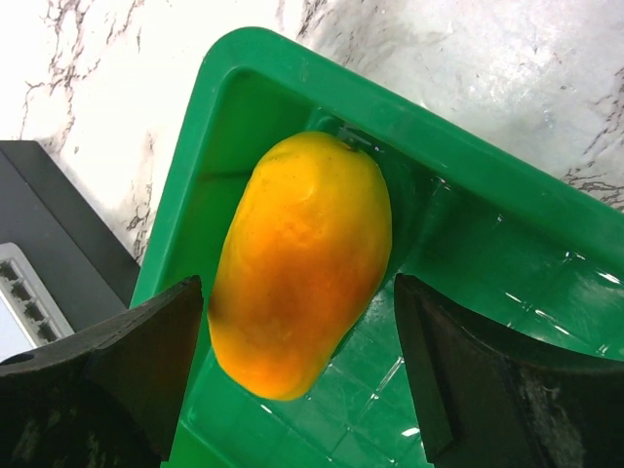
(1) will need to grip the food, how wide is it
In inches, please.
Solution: 2.2
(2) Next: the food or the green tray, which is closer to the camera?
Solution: food
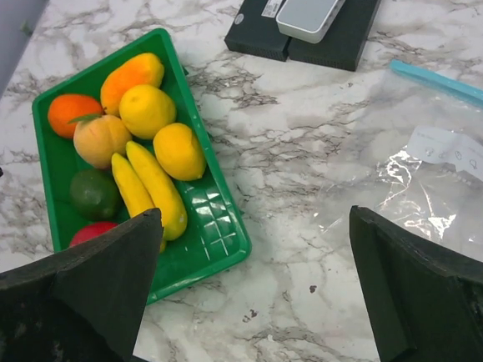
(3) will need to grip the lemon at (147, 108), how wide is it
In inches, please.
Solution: 2.7
